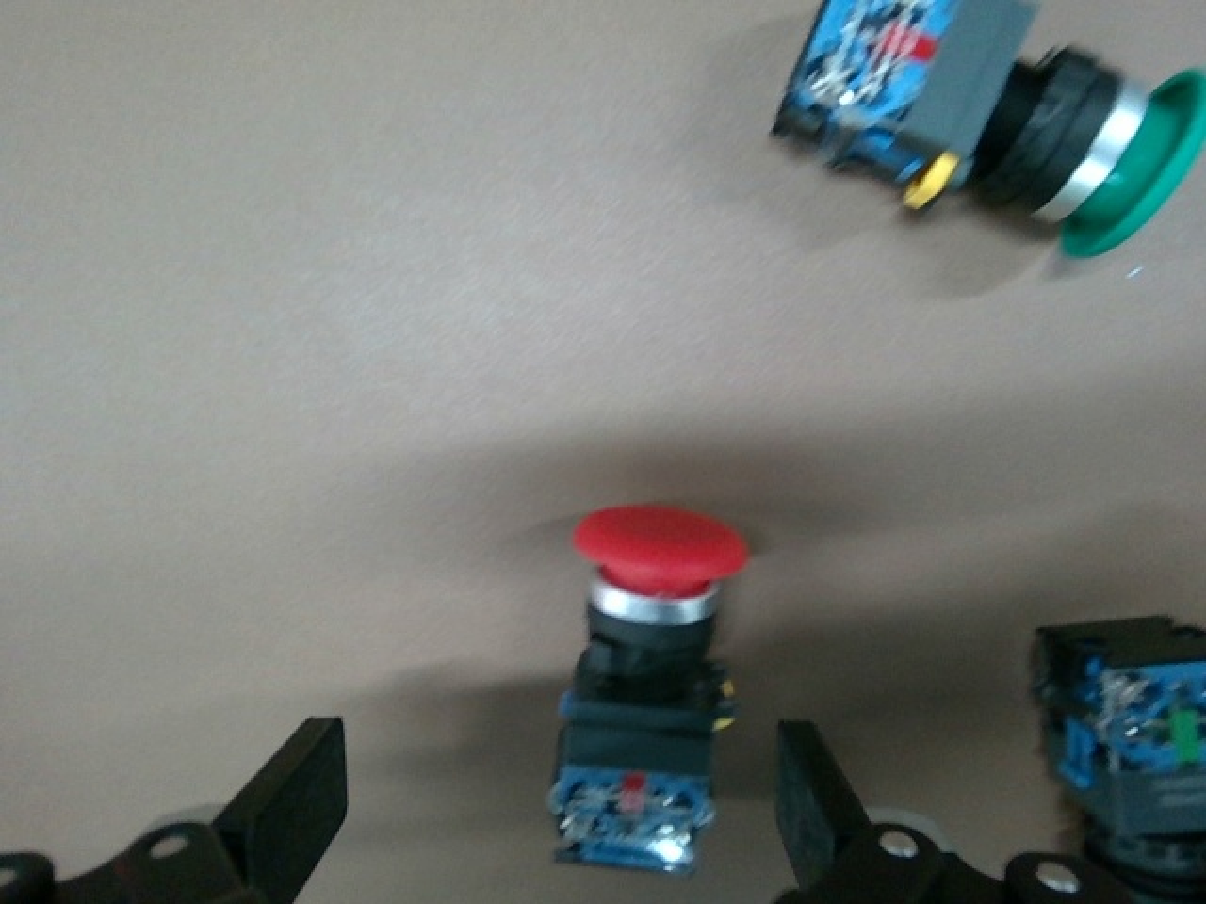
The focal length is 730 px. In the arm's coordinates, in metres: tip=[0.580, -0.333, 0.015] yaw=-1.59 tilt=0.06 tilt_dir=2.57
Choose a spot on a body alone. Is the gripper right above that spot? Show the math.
Body alone: pixel (1131, 724)
Going straight down, the gripper lands at: (562, 736)
Offset right in the image: about 0.124 m
Offset up in the image: about 0.004 m
Image right, in the arm's axes = (cos(yaw), sin(yaw)) = (cos(-1.59), sin(-1.59)) = (-0.019, -1.000)
Image up, in the arm's axes = (-sin(yaw), cos(yaw)) = (1.000, -0.019)
Move = offset right * image right + offset up * image up = 0.124 * (-0.019, -1.000) + 0.004 * (1.000, -0.019) = (0.002, -0.124) m
Target = tip + move = (0.580, -0.333) + (0.002, -0.124) = (0.582, -0.457) m
Length of the move = sqrt(0.002^2 + (-0.124)^2) = 0.124 m
Lined up (within 0.02 m)? 0.124 >= 0.02, so no
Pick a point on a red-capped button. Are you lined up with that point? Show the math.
Red-capped button: pixel (651, 660)
Going straight down, the gripper lands at: (562, 736)
Offset right in the image: about 0.020 m
Offset up in the image: about 0.019 m
Image right, in the arm's axes = (cos(yaw), sin(yaw)) = (cos(-1.59), sin(-1.59)) = (-0.019, -1.000)
Image up, in the arm's axes = (-sin(yaw), cos(yaw)) = (1.000, -0.019)
Move = offset right * image right + offset up * image up = 0.020 * (-0.019, -1.000) + 0.019 * (1.000, -0.019) = (0.019, -0.020) m
Target = tip + move = (0.580, -0.333) + (0.019, -0.020) = (0.599, -0.353) m
Length of the move = sqrt(0.019^2 + (-0.020)^2) = 0.028 m
Lined up (within 0.02 m)? 0.028 >= 0.02, so no
